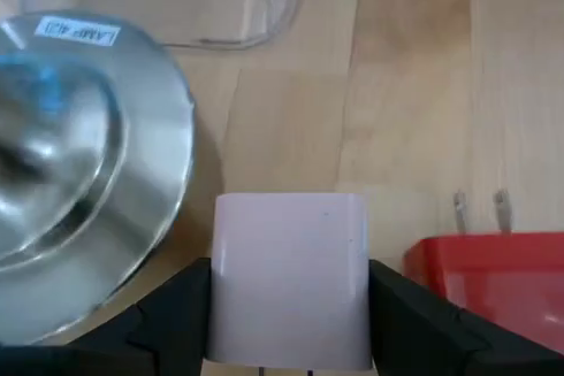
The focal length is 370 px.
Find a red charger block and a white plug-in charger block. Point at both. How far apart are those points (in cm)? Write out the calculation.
Red charger block: at (510, 286), depth ≈ 9.7 cm
White plug-in charger block: at (288, 282), depth ≈ 9.2 cm
Gap in the image plane ≈ 5.9 cm
Depth gap = 9.7 − 9.2 = 0.5 cm
Straight-line distance = √(gap in the image plane² + depth gap²) = √(5.9² + 0.5²) = 5.9 cm
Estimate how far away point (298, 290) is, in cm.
9.2
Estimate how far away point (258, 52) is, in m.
0.165
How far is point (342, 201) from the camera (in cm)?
9.7
